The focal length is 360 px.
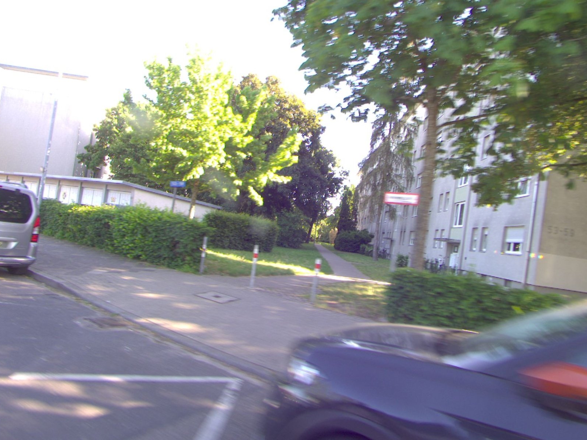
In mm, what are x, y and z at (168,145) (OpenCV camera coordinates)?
(-4541, -2581, 13317)

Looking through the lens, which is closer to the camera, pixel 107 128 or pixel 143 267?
pixel 143 267

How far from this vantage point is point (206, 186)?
14.7 m

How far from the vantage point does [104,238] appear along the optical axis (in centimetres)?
1161

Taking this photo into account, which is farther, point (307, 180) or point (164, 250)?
point (307, 180)

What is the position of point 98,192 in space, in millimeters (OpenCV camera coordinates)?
(-11536, -1538, 21722)

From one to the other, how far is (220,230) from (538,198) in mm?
14520

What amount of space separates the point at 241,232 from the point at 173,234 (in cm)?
955

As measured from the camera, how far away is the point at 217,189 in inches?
558

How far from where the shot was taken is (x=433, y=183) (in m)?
7.54

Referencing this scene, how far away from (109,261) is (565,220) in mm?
17251

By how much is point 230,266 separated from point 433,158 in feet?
22.0

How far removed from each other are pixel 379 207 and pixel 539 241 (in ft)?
45.1

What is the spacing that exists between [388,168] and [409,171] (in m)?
1.72

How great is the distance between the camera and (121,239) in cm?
1087

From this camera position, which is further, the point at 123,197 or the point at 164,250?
the point at 123,197

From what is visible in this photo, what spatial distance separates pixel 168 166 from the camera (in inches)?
561

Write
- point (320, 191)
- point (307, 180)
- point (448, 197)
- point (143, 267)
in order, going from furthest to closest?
1. point (320, 191)
2. point (307, 180)
3. point (448, 197)
4. point (143, 267)

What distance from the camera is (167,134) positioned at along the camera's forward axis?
14.0 meters

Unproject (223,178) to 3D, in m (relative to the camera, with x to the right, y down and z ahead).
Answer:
(-2.84, -1.63, 14.91)

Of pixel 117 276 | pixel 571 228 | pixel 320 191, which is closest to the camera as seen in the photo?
pixel 117 276

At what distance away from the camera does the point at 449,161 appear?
8.80m

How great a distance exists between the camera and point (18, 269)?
713 cm
